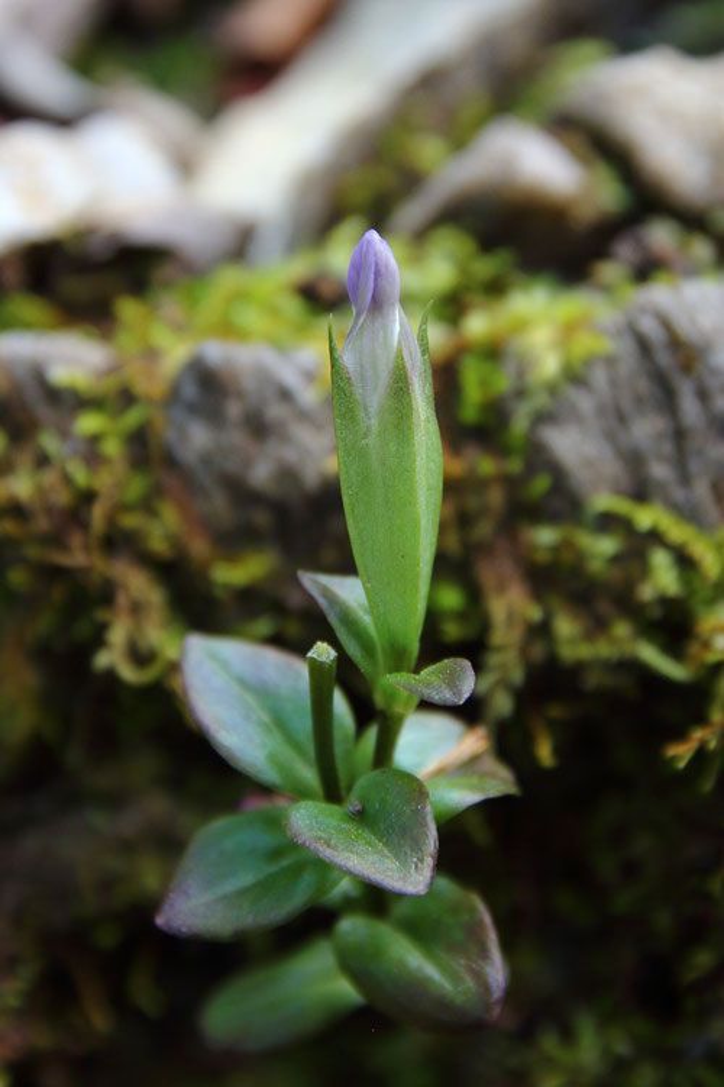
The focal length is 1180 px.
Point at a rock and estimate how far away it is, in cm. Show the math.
Pixel: (500, 178)
Edge pixels: (393, 215), (577, 160)
Apparent span = √((577 - 393)² + (215 - 160)²) = 192 px
Real span ≈ 3.4 cm
Depth = focal length · real span / apparent span = 1180 · 3.4 / 192 = 20.9 cm
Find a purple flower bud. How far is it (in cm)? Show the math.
Pixel: (372, 319)
Edge pixels: (369, 416), (375, 231)
Apparent span = √((375 - 369)² + (416 - 231)²) = 185 px
Real span ≈ 1.8 cm
Depth = focal length · real span / apparent span = 1180 · 1.8 / 185 = 11.5 cm
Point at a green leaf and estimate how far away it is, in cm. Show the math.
Pixel: (243, 879)
Edge pixels: (161, 906), (312, 855)
Apparent span = √((312 - 161)² + (906 - 855)²) = 159 px
Real span ≈ 1.7 cm
Depth = focal length · real span / apparent span = 1180 · 1.7 / 159 = 12.6 cm
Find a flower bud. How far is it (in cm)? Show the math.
Pixel: (387, 452)
Edge pixels: (369, 231), (404, 670)
Apparent span = √((404 - 369)² + (670 - 231)²) = 440 px
Real span ≈ 4.4 cm
Depth = focal length · real span / apparent span = 1180 · 4.4 / 440 = 11.8 cm
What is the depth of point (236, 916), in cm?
12.2
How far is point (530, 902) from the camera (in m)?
0.170
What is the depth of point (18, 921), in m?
0.175
